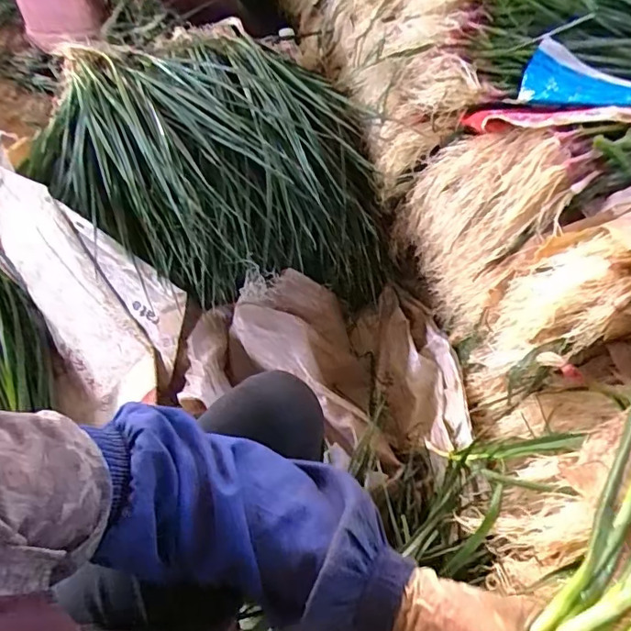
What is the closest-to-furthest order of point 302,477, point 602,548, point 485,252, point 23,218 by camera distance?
1. point 602,548
2. point 302,477
3. point 485,252
4. point 23,218

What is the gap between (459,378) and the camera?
77.4 cm

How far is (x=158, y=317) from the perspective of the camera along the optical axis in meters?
0.875

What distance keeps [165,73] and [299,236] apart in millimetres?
439

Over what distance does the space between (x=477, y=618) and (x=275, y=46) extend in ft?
3.738

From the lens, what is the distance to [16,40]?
1.595 m

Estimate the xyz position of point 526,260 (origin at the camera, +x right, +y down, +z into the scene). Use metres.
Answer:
(0.268, -0.070, 0.677)

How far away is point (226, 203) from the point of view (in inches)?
33.06

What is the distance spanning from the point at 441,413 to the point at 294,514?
431 millimetres

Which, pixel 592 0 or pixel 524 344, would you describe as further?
pixel 592 0

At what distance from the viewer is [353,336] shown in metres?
1.012

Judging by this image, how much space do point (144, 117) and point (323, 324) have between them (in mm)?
470

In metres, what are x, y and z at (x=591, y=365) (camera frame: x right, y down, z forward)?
(0.332, 0.060, 0.644)

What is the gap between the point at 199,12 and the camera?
3.928 feet

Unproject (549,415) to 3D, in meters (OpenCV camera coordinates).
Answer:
(0.275, 0.117, 0.627)

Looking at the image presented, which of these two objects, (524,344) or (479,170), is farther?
(479,170)

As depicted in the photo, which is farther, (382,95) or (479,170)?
(382,95)

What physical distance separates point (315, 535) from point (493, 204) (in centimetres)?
51.4

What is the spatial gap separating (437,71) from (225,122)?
0.348 metres

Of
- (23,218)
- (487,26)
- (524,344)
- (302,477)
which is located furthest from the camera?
(23,218)

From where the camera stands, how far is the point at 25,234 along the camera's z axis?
0.933 m

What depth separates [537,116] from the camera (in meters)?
0.716

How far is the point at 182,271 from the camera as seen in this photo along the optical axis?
84.8 centimetres
